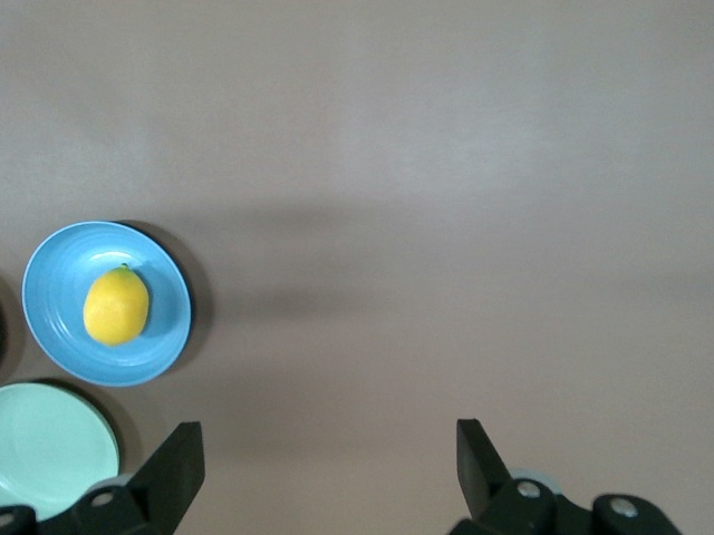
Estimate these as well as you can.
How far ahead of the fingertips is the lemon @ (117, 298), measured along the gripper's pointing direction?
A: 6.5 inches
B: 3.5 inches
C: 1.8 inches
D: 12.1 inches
D: 12.1 inches
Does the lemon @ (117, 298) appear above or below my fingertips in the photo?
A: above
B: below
A: above
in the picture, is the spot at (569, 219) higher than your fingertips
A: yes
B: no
A: yes
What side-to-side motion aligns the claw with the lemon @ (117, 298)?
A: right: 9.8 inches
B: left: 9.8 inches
B: left: 9.8 inches
